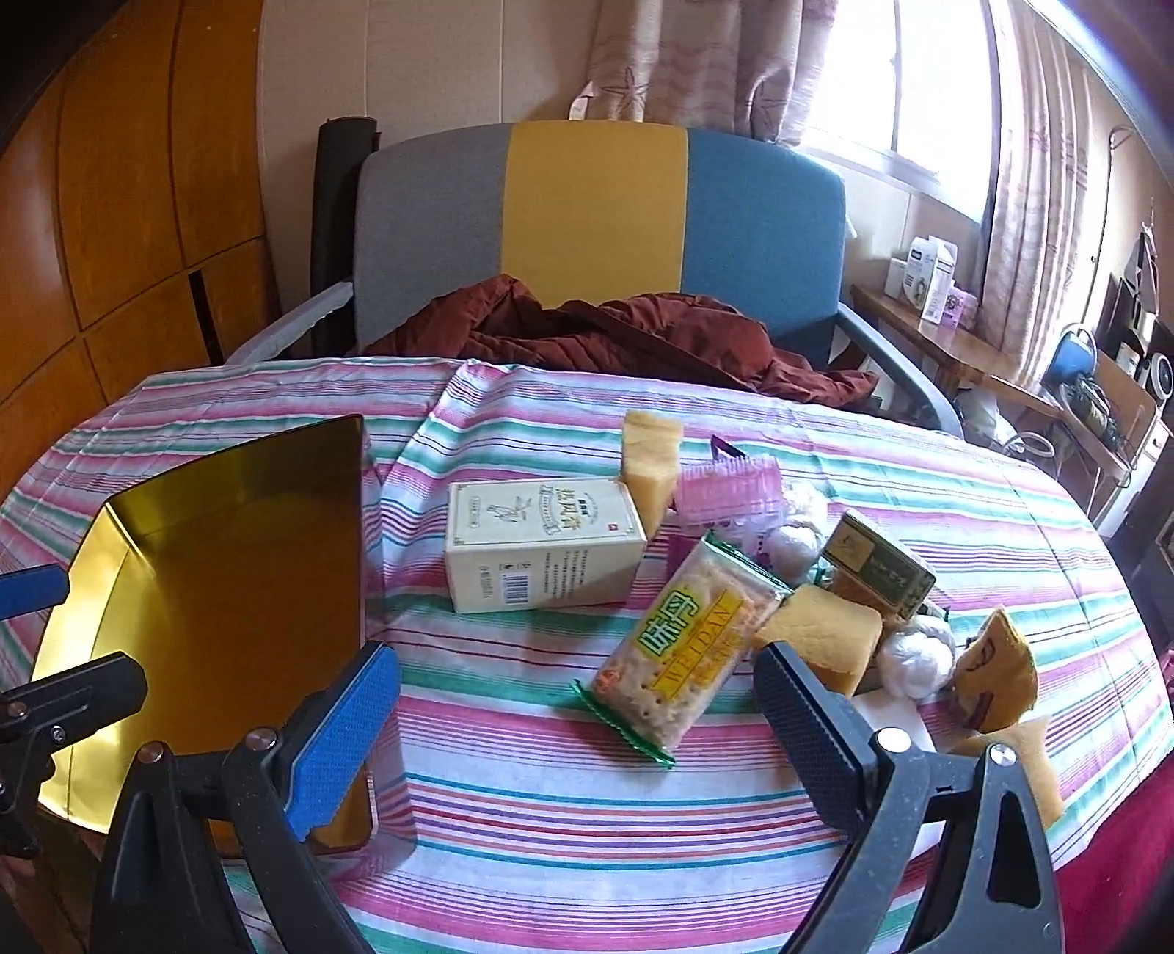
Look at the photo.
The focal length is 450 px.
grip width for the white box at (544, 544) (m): 0.068
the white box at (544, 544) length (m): 0.097
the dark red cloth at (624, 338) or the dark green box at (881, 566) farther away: dark red cloth
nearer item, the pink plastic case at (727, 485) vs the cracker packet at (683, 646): cracker packet
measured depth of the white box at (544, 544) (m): 0.213
